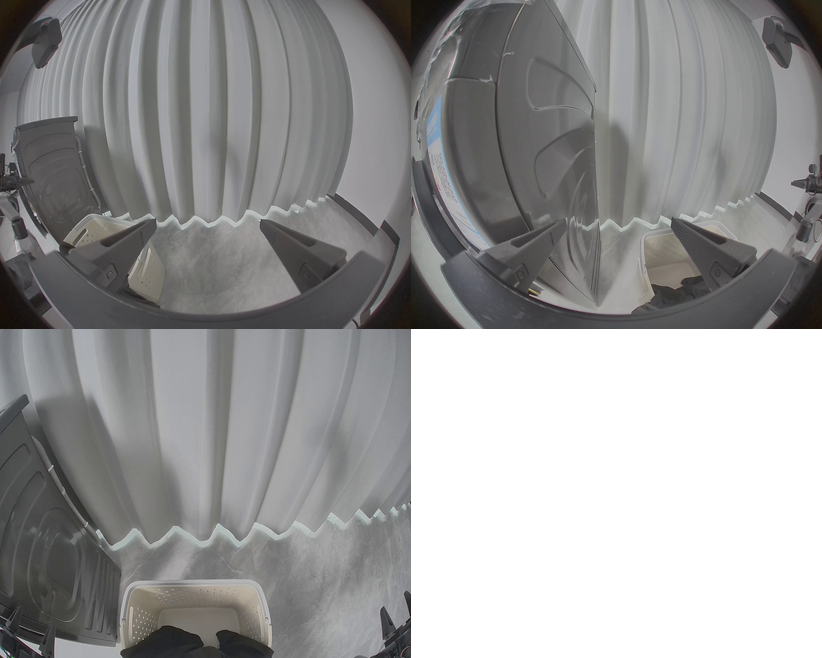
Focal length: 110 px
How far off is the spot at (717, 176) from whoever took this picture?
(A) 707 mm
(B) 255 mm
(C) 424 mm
A
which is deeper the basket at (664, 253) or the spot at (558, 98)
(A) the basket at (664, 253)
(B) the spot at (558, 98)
A
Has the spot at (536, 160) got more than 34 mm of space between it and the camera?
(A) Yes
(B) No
A
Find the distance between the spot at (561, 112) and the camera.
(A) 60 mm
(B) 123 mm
B
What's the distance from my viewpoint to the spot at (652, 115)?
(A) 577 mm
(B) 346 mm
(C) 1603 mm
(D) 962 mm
A
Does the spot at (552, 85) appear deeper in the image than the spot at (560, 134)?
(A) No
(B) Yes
A
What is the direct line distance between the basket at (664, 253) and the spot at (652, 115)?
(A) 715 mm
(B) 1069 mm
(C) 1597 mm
A
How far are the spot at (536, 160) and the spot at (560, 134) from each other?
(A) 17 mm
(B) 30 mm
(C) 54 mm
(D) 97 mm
C
